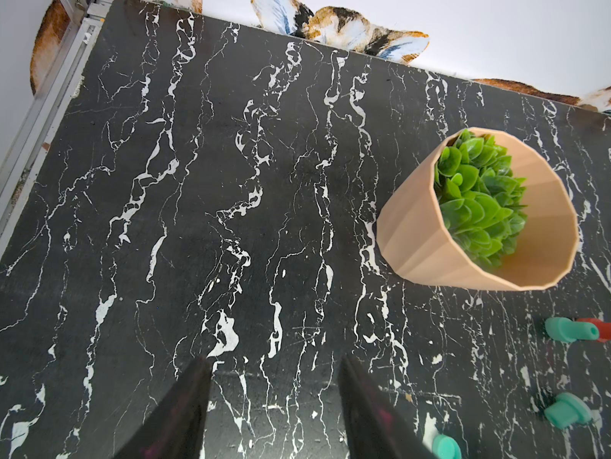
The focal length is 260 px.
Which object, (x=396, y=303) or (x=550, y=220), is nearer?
(x=550, y=220)

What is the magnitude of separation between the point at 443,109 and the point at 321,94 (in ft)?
0.640

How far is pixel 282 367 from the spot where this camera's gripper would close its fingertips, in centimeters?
18.8

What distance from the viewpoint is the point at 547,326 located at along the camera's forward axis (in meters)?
0.352

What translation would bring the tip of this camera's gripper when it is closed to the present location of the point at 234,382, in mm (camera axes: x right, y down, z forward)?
(-60, 92, 153)

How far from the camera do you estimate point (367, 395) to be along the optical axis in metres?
0.073

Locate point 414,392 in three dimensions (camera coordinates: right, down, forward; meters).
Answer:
(0.114, 0.162, 0.291)

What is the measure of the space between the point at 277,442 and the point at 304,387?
0.050m

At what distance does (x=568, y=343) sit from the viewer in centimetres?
35.5

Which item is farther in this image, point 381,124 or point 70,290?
point 381,124

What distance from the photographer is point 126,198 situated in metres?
0.266

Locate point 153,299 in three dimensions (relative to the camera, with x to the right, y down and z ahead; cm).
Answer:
(-15.6, 6.7, 24.8)

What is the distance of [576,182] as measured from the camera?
44.1cm

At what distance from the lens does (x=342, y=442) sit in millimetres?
260

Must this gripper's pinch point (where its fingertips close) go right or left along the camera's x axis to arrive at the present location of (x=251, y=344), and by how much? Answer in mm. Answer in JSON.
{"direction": "left", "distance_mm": 46}

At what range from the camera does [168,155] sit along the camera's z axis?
0.953ft

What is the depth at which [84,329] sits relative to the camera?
226mm

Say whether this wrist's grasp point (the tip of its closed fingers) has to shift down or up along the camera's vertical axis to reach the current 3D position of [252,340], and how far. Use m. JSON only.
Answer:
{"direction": "down", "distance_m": 0.059}

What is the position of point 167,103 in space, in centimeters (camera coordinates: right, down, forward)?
(-17.7, -15.2, 30.8)

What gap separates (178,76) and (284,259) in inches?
10.53

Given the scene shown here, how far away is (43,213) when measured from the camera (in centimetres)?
24.1

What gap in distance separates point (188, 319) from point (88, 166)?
0.651 ft

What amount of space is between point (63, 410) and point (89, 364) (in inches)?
1.47

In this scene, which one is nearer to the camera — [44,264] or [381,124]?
[44,264]

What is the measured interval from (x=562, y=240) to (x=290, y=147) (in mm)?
275
